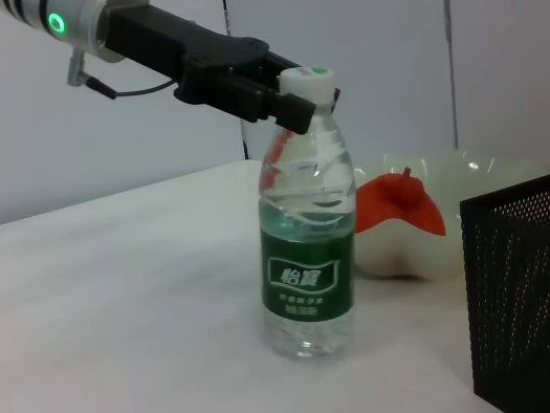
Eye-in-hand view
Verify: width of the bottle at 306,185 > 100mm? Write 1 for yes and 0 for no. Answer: 0
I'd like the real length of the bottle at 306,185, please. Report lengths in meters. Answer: 0.179m.
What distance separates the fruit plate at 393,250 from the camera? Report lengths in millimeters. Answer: 457mm.
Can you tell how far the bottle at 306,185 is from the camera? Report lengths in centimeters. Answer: 36.0cm.
